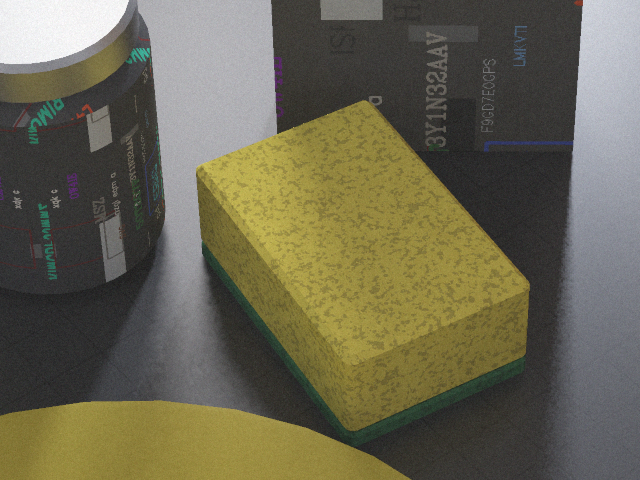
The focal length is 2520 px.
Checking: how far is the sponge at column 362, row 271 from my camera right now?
73.6 centimetres
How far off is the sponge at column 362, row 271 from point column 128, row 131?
8.2 centimetres
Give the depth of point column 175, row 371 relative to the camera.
76.2 centimetres
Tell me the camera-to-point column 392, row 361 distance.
72.1 centimetres
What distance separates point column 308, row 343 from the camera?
73.5 centimetres
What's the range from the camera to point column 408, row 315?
72.3 centimetres
